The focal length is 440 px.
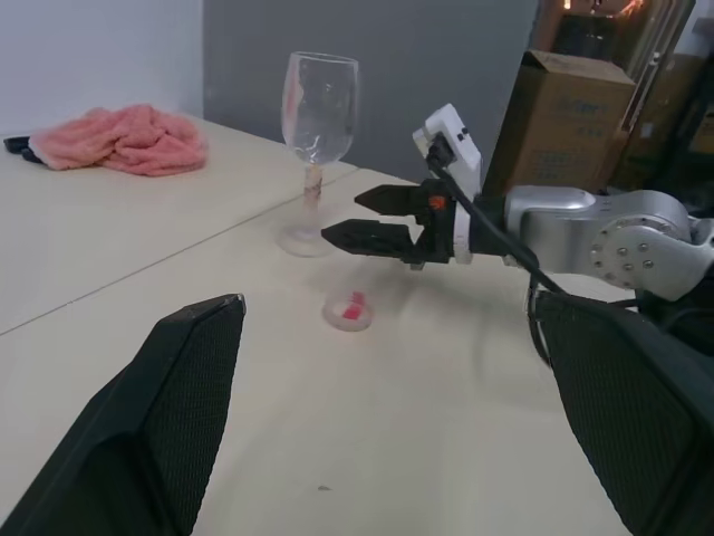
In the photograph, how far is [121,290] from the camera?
0.332 m

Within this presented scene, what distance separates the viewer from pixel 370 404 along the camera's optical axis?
0.899 feet

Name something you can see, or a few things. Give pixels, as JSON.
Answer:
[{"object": "wine glass", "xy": [315, 145]}]

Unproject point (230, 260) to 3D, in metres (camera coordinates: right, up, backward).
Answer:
(-0.114, 0.009, -0.393)

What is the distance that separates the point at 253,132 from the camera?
853 mm

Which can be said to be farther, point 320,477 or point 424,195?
point 424,195

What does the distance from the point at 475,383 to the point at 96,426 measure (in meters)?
0.276

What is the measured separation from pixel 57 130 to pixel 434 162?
490 millimetres

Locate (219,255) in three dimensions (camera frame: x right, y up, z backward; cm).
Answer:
(-12.7, 1.4, -40.0)

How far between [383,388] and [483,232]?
0.129 metres

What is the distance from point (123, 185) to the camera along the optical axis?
0.503m

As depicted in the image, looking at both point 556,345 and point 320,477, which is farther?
point 320,477

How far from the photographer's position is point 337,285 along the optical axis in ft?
1.256

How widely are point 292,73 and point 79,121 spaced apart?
35.9 cm

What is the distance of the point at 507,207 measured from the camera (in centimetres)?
31.6

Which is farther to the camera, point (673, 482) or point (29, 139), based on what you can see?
point (29, 139)

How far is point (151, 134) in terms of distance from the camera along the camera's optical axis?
546 mm

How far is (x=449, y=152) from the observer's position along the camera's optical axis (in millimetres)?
302
